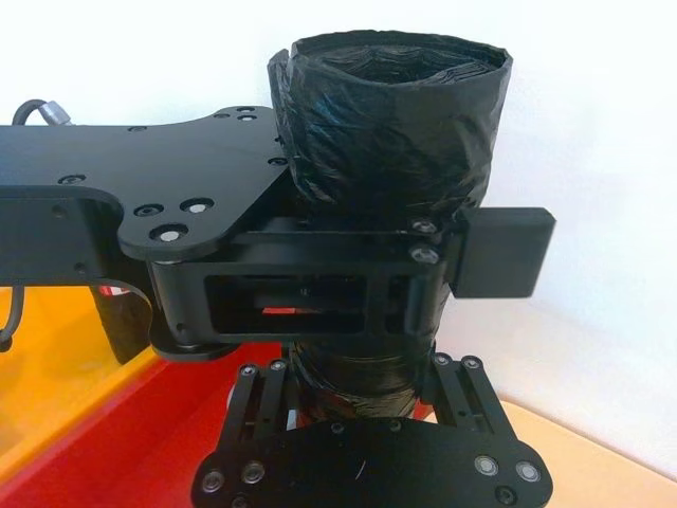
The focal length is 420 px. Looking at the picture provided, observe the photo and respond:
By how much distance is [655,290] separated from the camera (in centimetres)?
19.6

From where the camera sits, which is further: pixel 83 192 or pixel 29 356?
pixel 29 356

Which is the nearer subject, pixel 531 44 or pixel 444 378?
pixel 444 378

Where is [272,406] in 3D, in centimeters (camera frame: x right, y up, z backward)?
(-2.1, -4.8, -12.9)

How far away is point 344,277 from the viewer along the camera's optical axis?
9.0cm

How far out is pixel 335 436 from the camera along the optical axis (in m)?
0.110

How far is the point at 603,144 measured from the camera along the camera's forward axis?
179mm

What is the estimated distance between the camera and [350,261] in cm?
8.4

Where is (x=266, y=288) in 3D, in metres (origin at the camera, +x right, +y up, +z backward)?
(-0.017, -0.008, -0.092)

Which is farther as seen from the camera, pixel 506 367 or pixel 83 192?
pixel 506 367

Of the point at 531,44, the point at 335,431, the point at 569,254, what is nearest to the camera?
the point at 335,431

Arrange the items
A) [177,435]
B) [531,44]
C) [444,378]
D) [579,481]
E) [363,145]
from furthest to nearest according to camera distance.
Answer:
[177,435] → [579,481] → [531,44] → [444,378] → [363,145]

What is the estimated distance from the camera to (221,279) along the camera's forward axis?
3.44 inches

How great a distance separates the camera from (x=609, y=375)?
0.763 ft

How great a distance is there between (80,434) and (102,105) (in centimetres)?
32.1

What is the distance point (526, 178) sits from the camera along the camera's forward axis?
20.7cm

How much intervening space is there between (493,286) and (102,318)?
1.140ft

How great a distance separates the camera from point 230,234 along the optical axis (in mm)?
85

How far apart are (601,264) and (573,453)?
126 millimetres

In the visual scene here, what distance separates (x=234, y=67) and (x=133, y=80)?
5.42 inches

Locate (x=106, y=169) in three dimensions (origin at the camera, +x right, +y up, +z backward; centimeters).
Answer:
(-5.5, 2.0, -9.7)

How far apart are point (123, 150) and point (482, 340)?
0.802ft

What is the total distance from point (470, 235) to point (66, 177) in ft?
0.286
